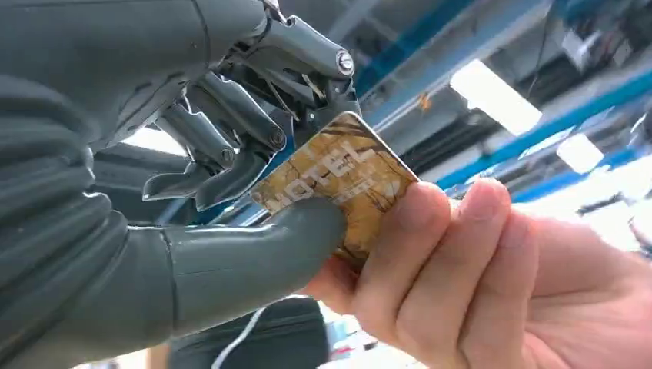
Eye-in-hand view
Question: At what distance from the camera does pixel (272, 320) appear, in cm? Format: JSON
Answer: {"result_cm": 48.5}

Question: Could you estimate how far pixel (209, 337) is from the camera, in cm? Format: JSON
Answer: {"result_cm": 45.0}

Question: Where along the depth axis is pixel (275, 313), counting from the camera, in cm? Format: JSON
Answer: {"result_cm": 49.2}

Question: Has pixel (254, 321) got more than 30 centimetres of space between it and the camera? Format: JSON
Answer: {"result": true}

